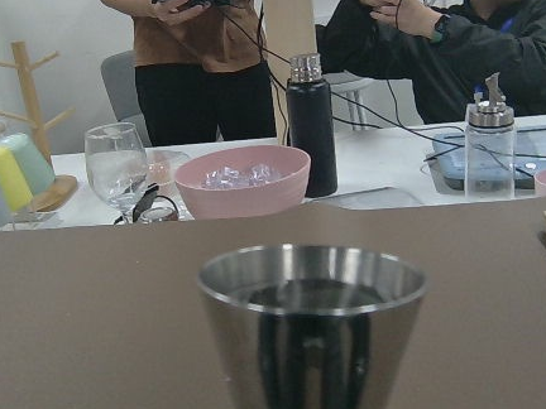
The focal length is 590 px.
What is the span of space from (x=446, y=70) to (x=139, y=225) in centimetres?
104.2

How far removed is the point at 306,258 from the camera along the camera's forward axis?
231 mm

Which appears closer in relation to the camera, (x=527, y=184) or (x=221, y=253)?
(x=221, y=253)

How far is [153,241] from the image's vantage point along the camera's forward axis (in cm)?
61.1

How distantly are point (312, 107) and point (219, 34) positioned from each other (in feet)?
2.441

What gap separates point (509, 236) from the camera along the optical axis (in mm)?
535

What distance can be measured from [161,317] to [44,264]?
0.183m

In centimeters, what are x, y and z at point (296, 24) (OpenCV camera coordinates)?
(4.6, -35.3, 113.8)

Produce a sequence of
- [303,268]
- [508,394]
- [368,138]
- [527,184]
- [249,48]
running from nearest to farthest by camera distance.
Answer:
[303,268], [508,394], [527,184], [368,138], [249,48]

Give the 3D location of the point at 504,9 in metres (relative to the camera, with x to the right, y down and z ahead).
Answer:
(0.571, -0.481, 1.439)

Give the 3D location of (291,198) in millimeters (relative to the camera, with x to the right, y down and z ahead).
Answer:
(25, -8, 792)

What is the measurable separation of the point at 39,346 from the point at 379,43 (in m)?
1.232

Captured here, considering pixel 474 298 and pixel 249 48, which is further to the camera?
pixel 249 48

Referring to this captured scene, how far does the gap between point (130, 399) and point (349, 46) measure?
118.8 centimetres

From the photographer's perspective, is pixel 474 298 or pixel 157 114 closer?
pixel 474 298

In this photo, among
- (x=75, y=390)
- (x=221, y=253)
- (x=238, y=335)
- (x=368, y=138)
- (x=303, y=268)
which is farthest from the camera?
(x=368, y=138)

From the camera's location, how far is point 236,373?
0.578 ft

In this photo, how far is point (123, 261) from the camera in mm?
575

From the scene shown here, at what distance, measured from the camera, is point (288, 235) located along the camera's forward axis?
585 millimetres

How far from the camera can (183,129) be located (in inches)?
65.01

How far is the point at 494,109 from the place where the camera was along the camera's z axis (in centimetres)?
70.5

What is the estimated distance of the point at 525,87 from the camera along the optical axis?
1303 mm

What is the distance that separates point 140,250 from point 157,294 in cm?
9.6
